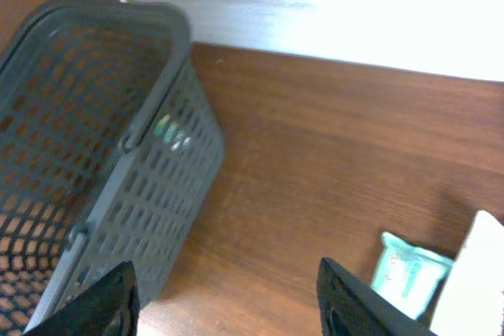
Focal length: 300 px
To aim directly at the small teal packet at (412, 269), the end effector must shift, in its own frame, down.
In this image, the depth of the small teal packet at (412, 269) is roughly 15.4in.
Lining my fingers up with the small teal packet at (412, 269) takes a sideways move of 9.3in right.
